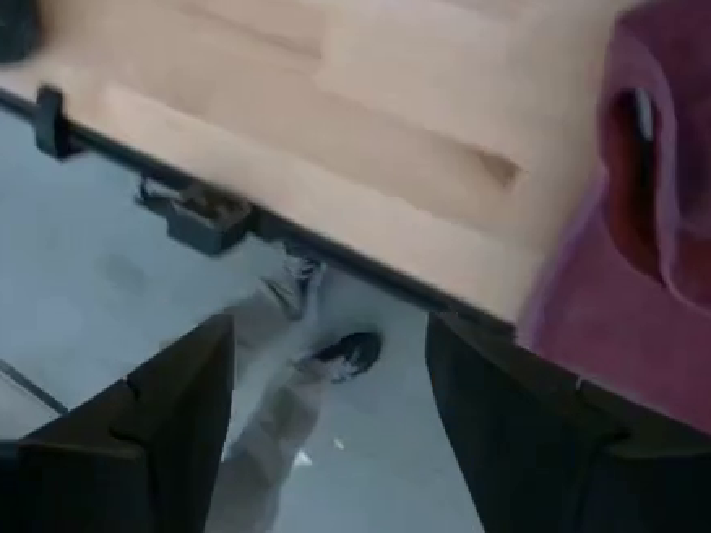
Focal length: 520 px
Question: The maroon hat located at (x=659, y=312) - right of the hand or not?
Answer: Yes.

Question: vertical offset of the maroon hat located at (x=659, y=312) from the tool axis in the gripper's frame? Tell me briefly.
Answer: Go 7.5cm down.

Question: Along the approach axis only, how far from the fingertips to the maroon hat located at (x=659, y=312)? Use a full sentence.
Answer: The forward distance from the fingertips along the approach axis to the maroon hat located at (x=659, y=312) is 15.1cm.

